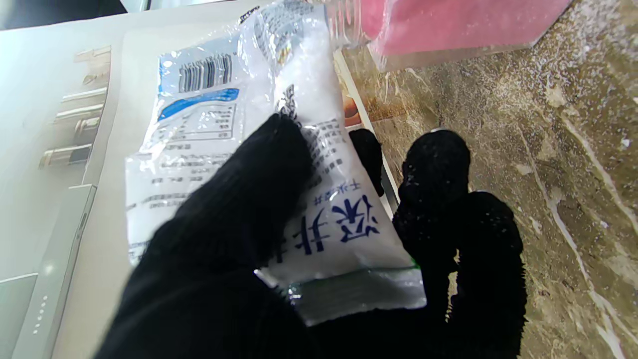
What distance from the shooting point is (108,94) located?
2.404 ft

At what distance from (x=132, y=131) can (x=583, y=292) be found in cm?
83.6

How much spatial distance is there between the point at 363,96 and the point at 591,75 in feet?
1.373

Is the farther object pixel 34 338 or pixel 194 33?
pixel 194 33

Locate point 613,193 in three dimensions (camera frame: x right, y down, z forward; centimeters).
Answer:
(15.6, 0.5, 14.4)

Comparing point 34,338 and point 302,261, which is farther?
point 34,338

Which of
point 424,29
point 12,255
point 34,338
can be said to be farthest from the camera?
point 12,255

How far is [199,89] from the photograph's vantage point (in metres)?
0.141

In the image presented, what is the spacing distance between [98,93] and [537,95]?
959mm

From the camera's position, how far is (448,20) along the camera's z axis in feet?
0.454

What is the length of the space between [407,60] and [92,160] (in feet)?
2.455

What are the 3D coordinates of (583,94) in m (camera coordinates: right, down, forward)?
(0.144, -0.049, 0.148)

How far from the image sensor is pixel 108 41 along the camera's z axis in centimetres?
85.3

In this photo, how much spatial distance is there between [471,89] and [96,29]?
46.62 inches

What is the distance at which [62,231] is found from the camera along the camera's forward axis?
20.65 inches

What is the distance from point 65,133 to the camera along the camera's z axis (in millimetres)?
670

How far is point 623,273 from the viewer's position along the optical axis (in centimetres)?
14.6

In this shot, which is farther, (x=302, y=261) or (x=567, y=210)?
(x=567, y=210)

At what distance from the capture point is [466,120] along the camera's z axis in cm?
25.2

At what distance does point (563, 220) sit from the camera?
0.176 metres

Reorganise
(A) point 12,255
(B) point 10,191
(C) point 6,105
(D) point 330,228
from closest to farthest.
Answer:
(D) point 330,228 → (A) point 12,255 → (B) point 10,191 → (C) point 6,105

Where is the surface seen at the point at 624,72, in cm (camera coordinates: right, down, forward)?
(14.5, -5.4, 12.7)

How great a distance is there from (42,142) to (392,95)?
0.829m
